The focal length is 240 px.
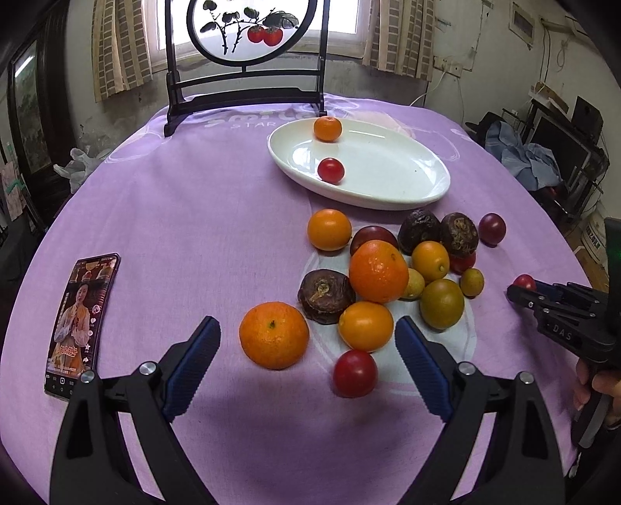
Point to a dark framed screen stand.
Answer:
[244, 89]

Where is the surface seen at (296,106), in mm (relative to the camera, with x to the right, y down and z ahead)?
(-25, -356, 491)

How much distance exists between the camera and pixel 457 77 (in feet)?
2.734

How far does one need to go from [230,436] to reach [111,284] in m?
0.177

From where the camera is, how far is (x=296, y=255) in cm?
21.2

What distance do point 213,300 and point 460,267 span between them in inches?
8.92

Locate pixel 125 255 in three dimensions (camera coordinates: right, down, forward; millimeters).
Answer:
(-190, -1, 198)

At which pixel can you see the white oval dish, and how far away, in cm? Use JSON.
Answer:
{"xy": [388, 186], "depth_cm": 28.6}

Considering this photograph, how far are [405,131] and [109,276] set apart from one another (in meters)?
0.553

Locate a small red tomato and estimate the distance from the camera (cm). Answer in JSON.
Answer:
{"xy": [355, 373], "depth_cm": 12.7}

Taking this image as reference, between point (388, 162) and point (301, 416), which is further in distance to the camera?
point (388, 162)

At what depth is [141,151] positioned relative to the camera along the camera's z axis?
0.342 m

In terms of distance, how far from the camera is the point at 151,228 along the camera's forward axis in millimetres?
223

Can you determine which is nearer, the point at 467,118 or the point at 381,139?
the point at 381,139

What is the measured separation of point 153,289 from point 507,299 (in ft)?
1.155

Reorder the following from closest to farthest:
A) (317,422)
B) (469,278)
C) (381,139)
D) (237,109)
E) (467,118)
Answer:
(317,422), (469,278), (381,139), (237,109), (467,118)

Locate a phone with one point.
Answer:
(80, 326)

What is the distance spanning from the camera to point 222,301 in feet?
0.583

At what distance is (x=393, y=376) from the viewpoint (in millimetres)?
144

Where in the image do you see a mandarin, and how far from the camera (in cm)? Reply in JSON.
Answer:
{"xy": [274, 335], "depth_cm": 13.2}

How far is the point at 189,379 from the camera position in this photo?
75 millimetres

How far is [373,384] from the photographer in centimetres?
12.7
